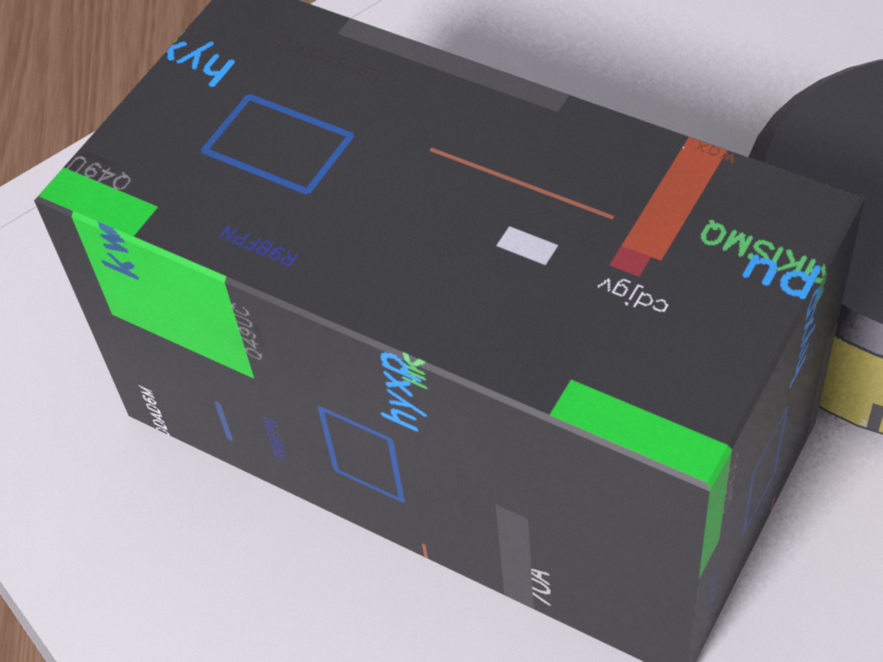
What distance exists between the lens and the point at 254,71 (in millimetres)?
304

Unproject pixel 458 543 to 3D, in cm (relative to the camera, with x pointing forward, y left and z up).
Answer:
(31.0, -0.3, -4.2)

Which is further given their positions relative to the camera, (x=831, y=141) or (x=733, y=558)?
(x=831, y=141)

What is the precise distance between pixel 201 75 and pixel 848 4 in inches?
7.32

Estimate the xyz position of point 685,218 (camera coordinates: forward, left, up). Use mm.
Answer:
(275, -42, 19)

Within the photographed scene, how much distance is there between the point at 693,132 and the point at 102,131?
6.05 inches

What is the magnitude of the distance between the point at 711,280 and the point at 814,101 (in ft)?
0.304

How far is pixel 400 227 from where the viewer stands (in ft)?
0.914

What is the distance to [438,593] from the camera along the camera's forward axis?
1.050 feet

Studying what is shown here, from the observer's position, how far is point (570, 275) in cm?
27.0

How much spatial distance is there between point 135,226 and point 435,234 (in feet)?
0.177

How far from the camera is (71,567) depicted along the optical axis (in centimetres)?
33.0

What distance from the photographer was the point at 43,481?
343mm

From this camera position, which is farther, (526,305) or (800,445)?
(800,445)

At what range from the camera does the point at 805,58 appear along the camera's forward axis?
1.305ft

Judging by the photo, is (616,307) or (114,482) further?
(114,482)

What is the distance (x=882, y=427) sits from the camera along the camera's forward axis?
0.327m

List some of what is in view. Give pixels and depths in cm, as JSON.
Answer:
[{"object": "box", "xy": [460, 310], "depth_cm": 26.7}]
